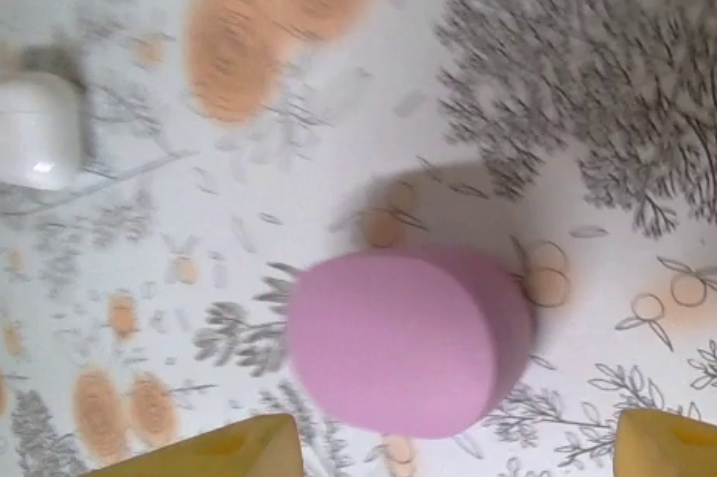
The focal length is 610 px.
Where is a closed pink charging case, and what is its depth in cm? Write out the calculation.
Position in the image: (408, 337)
Endpoints: (411, 249), (411, 437)
Apparent size = 437 - 249 = 188 px
True size ≈ 4.1 cm
Depth = focal length * true size / apparent size = 610 * 4.1 / 188 = 13.3 cm
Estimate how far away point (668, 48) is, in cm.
11.8
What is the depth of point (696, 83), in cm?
11.6
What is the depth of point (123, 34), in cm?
21.5
